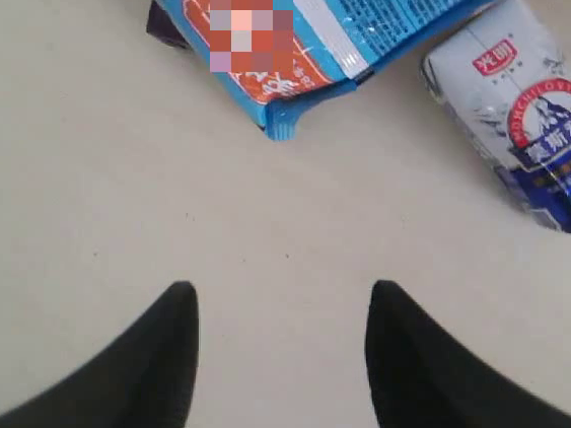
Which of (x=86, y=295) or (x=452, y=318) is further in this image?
(x=86, y=295)

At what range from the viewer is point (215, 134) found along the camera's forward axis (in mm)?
289

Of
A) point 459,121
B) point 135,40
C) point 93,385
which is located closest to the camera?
point 93,385

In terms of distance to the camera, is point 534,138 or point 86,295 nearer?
point 534,138

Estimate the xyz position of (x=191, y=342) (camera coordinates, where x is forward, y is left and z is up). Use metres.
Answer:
(0.113, 0.021, -0.028)

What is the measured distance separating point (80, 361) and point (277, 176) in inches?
6.72

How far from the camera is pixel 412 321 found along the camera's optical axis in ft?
0.321

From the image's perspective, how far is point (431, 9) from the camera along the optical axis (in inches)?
7.87

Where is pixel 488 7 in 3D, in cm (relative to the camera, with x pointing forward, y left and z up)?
(21.5, -8.8, 9.0)

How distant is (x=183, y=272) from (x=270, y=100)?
0.121m

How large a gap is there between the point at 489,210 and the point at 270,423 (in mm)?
172

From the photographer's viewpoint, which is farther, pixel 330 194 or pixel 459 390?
pixel 330 194

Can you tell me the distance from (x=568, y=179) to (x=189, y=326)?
17.4 cm

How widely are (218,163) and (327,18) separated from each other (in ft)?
0.380

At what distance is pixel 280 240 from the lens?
11.31 inches

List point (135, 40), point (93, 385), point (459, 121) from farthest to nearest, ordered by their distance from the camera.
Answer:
point (135, 40) → point (459, 121) → point (93, 385)

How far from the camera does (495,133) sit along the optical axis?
217 mm

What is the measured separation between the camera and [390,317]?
3.94 inches

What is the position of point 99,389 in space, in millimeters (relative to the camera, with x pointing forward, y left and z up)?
(74, 27, -25)

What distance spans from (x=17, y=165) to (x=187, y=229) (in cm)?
11.9

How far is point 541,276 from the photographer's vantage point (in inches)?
10.30

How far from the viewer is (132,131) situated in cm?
29.9

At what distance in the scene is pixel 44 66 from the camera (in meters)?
0.307
